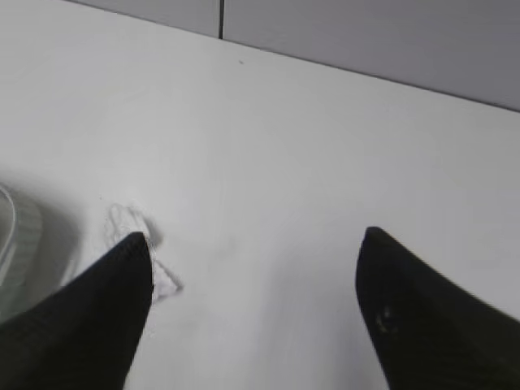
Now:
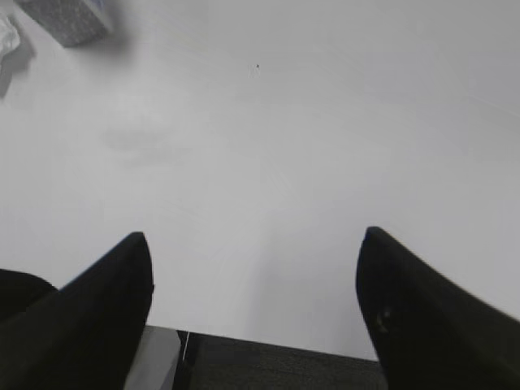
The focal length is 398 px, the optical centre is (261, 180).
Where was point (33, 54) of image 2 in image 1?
out of view
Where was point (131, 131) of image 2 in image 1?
out of view
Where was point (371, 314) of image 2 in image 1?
on the gripper
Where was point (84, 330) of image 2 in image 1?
on the gripper
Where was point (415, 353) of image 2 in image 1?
on the gripper
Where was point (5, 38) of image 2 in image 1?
out of view
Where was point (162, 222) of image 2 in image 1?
out of view
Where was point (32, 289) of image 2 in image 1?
out of view
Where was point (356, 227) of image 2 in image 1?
out of view
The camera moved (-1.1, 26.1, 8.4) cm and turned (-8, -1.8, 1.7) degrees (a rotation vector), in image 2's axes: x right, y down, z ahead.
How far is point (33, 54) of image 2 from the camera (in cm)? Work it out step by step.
In image 1: out of view, so can't triangulate
Depth by eye ~ 31.2 cm
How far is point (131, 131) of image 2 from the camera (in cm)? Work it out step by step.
In image 1: out of view, so can't triangulate
Depth by eye ~ 31.4 cm
